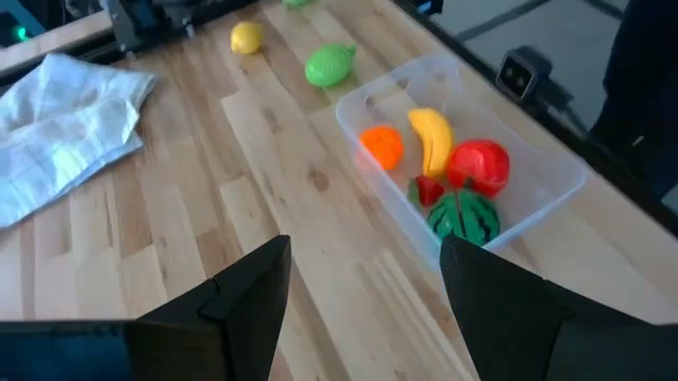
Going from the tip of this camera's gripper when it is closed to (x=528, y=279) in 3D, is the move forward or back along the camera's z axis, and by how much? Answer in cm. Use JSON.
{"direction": "back", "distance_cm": 3.5}

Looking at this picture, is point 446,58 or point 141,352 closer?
point 141,352

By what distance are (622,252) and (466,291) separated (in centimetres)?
31.5

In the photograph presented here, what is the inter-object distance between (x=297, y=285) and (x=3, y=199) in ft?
1.267

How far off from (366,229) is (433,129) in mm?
126

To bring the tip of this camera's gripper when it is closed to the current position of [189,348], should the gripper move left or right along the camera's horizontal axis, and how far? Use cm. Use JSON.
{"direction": "left", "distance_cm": 3.2}

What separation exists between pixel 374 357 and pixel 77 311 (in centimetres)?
30.3

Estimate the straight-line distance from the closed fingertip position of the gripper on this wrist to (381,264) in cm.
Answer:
22.8

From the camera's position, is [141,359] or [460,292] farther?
[460,292]

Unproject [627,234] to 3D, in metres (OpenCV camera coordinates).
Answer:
(0.267, 0.038, 0.317)

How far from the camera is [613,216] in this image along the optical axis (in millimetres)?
326

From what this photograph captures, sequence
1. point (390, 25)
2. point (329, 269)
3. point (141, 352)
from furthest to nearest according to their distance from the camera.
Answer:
1. point (390, 25)
2. point (329, 269)
3. point (141, 352)

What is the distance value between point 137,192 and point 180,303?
41.7 cm

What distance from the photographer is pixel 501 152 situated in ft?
1.047

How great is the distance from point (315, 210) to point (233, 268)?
291 millimetres

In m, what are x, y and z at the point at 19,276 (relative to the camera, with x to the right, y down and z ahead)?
(-0.357, 0.091, 0.376)

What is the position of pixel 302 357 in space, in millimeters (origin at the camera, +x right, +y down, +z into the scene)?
(-34, 142, 297)

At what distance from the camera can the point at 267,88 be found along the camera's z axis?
0.484m

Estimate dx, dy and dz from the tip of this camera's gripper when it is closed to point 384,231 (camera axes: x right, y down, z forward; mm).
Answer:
(32, 18, 237)

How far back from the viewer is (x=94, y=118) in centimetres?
45.3

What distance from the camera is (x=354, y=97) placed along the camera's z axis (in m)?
0.353

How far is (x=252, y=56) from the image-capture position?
52.6 centimetres

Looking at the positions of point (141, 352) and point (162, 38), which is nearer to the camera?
point (141, 352)

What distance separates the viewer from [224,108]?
0.474 metres

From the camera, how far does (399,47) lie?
492 mm

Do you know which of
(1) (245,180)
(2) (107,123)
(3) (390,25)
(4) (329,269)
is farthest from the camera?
(3) (390,25)

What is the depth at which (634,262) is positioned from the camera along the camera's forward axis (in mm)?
304
